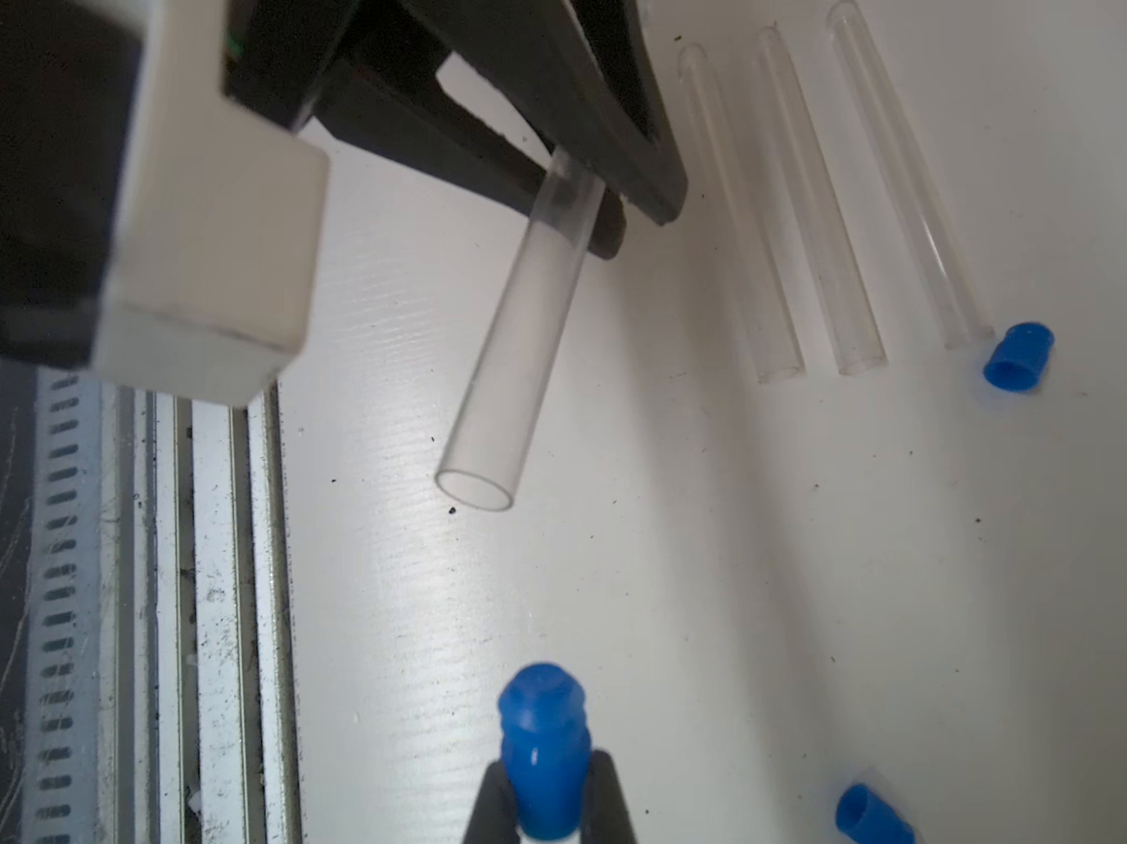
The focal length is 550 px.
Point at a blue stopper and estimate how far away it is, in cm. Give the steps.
Position in the image: (537, 738)
Endpoints: (500, 755), (591, 750)
Size in the image = sqrt((591 - 500)**2 + (755 - 750)**2) = 91 px
Physical size ~ 1.5 cm
Distance = focal length * physical size / size in the image = 550 * 1.5 / 91 = 9.1 cm
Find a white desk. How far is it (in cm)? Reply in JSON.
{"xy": [840, 551], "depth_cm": 20.3}
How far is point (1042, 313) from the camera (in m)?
0.205
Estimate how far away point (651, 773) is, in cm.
20.2
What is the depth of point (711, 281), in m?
0.230
